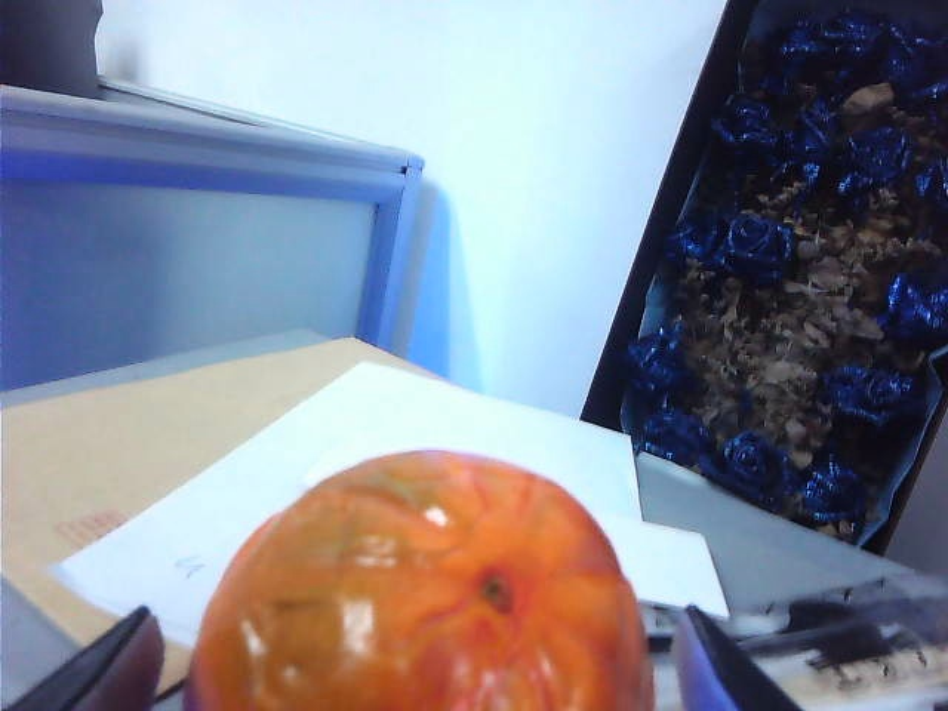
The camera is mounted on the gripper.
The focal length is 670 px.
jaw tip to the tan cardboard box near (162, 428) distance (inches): 7.7
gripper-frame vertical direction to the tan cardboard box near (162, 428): down
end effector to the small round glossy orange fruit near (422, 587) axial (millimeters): 5
